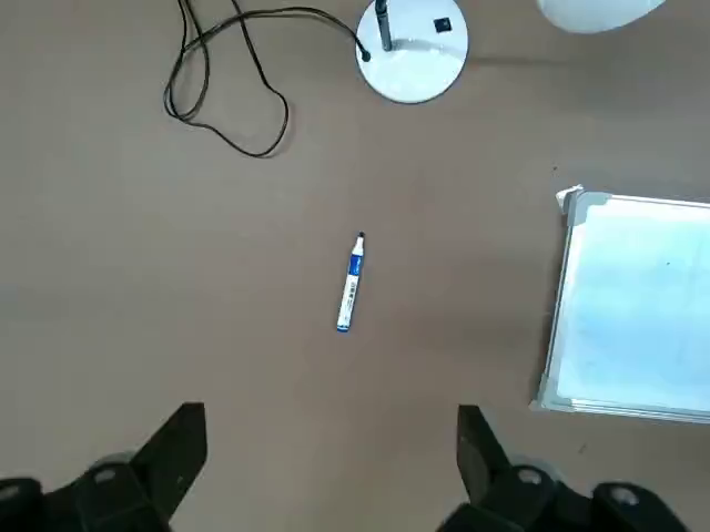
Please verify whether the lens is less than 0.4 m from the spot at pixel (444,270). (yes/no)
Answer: No
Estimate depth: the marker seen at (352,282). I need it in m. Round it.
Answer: ~0.57 m
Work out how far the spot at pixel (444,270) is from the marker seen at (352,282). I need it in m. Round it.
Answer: ~0.12 m
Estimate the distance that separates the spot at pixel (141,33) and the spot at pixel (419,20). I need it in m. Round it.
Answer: ~0.36 m
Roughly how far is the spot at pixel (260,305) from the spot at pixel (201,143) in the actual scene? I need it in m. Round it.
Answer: ~0.23 m
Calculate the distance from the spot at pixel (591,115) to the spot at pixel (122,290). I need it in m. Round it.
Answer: ~0.67 m
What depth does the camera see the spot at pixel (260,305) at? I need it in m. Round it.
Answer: ~0.59 m
